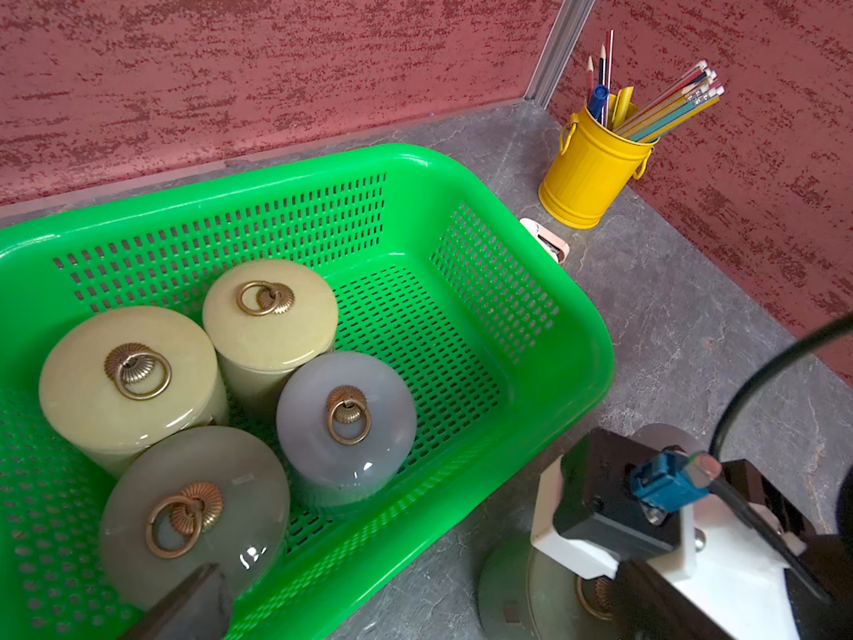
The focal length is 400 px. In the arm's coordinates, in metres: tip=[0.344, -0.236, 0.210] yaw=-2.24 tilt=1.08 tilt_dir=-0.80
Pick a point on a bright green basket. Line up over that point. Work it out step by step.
Bright green basket: at (564, 297)
Going straight down, the gripper lands at: (366, 609)
Gap right in the picture: about 0.145 m
Gap up in the picture: about 0.204 m
Picture right, in the arm's axes = (cos(yaw), sin(yaw)) = (cos(-2.24), sin(-2.24)) = (-0.620, -0.784)
Picture up, in the arm's axes = (-sin(yaw), cos(yaw)) = (0.784, -0.620)
Move = gap right * picture right + gap up * picture up = 0.145 * (-0.620, -0.784) + 0.204 * (0.784, -0.620) = (0.070, -0.240) m
New position = tip + move = (0.344, -0.236) + (0.070, -0.240) = (0.414, -0.476) m
Distance to move = sqrt(0.070^2 + (-0.240)^2) = 0.250 m
Lined up before moving (within 0.02 m)? 0.250 >= 0.02, so no
